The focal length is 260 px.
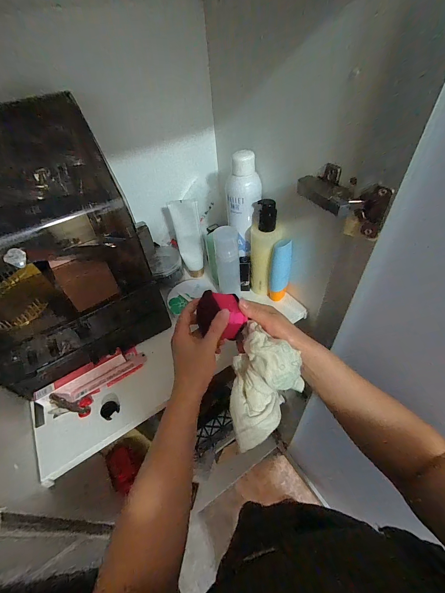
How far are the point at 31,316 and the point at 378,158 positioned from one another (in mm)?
441

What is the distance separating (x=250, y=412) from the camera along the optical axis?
13.16 inches

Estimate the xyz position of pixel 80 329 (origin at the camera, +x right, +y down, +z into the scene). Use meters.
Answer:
(-0.206, 0.047, 0.379)

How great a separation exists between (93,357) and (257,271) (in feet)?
0.983

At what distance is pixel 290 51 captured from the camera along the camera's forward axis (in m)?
0.304

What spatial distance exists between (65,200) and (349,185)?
36.5 cm

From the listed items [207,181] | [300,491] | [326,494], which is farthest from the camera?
[300,491]

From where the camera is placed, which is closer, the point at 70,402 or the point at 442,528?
the point at 442,528

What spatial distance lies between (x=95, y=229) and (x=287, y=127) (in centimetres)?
29.1

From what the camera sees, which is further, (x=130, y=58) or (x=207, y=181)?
(x=207, y=181)

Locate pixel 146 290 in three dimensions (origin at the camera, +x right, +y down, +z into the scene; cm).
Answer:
(-11.3, -1.0, 39.0)

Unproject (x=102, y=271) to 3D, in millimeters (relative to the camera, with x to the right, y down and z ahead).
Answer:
(-162, -34, 354)

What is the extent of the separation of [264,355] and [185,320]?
0.116 m

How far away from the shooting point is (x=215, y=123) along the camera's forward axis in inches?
17.69

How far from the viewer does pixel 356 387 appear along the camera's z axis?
0.334m

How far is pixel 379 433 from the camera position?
319 millimetres

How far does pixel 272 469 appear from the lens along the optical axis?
1.103 meters

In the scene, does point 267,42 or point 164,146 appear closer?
point 267,42

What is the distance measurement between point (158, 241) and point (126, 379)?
0.898ft

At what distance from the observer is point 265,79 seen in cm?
34.7

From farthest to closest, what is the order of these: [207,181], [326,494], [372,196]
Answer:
1. [326,494]
2. [207,181]
3. [372,196]

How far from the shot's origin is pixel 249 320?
0.365 m

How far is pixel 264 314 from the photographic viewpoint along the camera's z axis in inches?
14.09
